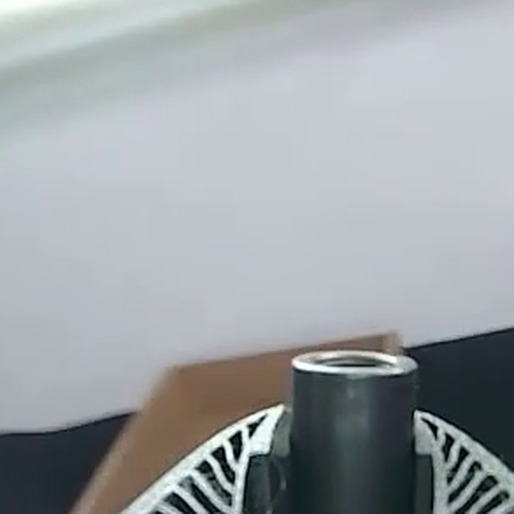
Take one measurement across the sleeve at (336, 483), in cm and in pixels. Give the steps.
Actual size ≈ 2.2 cm
Endpoints: (274, 483), (416, 483)
Size in the image = 416 − 274 = 142 px
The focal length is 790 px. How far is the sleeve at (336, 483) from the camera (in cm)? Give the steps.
Distance = focal length × actual size / size in the image = 790 × 2.2 / 142 = 12.2 cm
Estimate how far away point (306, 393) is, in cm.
12.4
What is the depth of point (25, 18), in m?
0.42
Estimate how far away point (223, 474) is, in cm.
11.6
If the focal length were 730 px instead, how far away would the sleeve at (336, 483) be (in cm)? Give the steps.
Distance = focal length × actual size / size in the image = 730 × 2.2 / 142 = 11.3 cm
